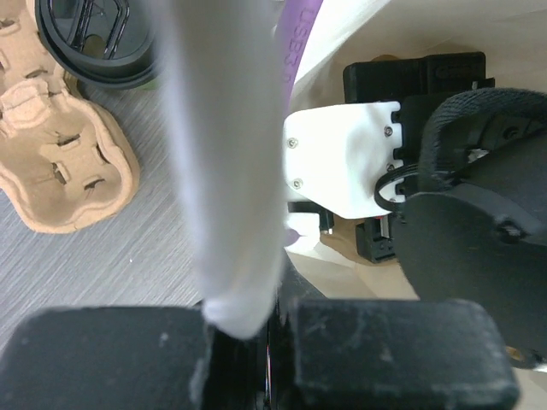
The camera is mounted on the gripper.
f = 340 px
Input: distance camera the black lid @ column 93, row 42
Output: About 8.6in from the camera.
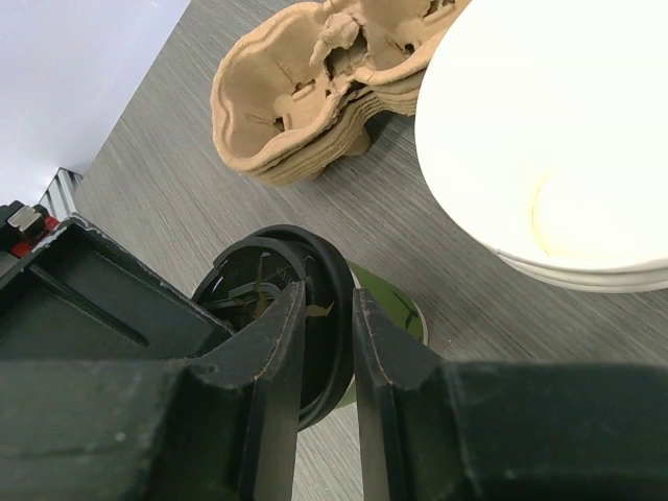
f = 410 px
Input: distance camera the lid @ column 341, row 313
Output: About 5.8in from the camera.
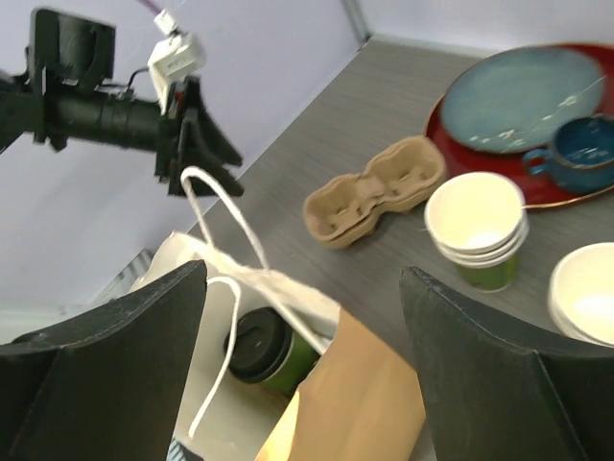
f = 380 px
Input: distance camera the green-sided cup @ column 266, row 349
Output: About 14.3in from the camera.
